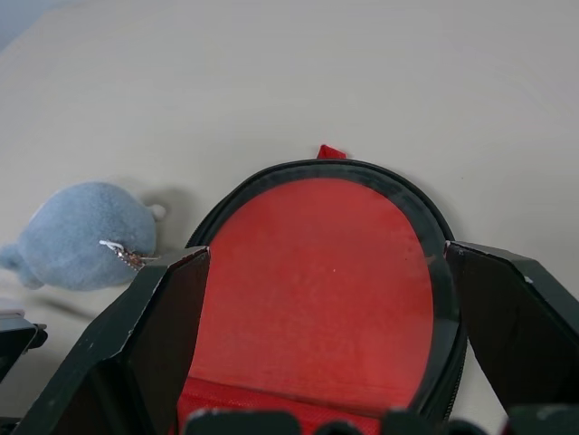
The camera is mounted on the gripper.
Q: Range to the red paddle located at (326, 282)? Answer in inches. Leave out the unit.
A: 8.0
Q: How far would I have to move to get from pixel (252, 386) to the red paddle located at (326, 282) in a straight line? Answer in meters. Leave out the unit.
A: 0.069
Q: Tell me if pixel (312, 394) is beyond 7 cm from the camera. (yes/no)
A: Yes
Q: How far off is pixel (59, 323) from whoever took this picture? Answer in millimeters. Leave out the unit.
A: 254
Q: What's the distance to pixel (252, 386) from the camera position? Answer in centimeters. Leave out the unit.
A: 19.1
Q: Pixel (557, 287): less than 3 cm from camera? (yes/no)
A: No
